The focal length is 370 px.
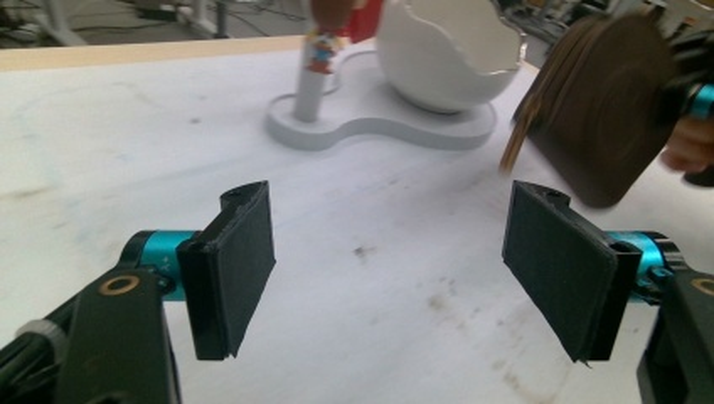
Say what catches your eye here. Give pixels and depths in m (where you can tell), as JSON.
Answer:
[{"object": "white stand", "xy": [378, 130], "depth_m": 0.316}, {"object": "pouch", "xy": [595, 108]}]

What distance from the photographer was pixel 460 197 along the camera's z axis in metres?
0.282

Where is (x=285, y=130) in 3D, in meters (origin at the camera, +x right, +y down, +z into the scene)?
(-0.053, -0.053, 0.268)

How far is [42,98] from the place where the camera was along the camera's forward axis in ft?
0.790

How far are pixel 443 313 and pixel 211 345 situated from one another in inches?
5.94

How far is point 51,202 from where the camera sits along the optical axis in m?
0.186

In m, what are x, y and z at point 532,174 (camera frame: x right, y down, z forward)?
(0.164, -0.026, 0.340)

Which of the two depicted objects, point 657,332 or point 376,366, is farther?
point 376,366

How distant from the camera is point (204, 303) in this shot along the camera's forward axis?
0.235 ft

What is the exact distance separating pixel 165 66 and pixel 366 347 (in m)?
0.283

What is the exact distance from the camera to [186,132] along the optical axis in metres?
0.253

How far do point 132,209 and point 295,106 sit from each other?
0.438 feet

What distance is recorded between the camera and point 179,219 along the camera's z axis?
0.654ft

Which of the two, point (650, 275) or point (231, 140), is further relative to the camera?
point (231, 140)

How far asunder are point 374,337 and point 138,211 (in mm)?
142

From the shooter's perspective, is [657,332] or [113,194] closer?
[657,332]

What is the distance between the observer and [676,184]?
1.346ft

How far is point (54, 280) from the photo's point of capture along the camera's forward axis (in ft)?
0.522
